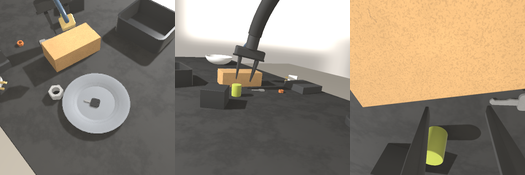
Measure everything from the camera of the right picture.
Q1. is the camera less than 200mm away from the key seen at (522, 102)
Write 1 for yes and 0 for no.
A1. 1

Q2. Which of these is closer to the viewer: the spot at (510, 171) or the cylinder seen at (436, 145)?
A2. spot at (510, 171)

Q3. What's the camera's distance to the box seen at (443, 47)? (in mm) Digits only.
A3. 74

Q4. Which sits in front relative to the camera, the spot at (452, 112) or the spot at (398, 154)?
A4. spot at (452, 112)

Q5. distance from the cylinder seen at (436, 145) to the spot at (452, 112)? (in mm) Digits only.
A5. 48

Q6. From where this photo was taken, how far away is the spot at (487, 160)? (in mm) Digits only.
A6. 223

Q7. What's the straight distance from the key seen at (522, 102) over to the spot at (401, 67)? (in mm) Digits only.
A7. 137

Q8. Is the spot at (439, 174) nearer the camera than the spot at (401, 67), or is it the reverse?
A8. spot at (401, 67)

